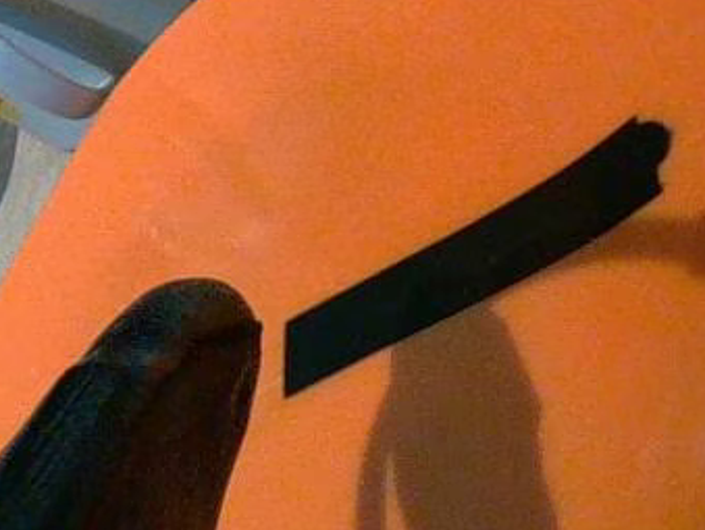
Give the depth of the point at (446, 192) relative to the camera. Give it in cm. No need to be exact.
About 14 cm from the camera.
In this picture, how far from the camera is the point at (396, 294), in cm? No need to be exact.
It's 14 cm away.
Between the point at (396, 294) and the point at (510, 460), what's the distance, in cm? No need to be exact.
Just about 4 cm.
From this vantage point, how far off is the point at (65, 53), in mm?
272 mm from the camera.
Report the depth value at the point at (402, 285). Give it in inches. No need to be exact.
Approximately 5 in.
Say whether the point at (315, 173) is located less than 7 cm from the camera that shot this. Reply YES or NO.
NO.
